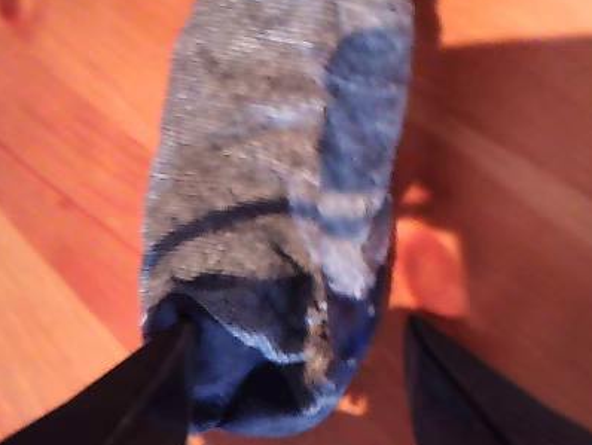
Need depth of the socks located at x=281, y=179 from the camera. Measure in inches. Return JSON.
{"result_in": 4.5}
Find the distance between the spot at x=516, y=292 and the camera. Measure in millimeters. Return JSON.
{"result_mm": 127}
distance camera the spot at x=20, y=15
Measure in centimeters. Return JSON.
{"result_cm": 20.8}
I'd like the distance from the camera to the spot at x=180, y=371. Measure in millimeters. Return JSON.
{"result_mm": 115}
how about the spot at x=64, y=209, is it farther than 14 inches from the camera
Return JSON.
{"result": false}
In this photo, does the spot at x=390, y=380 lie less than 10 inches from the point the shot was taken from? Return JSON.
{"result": true}
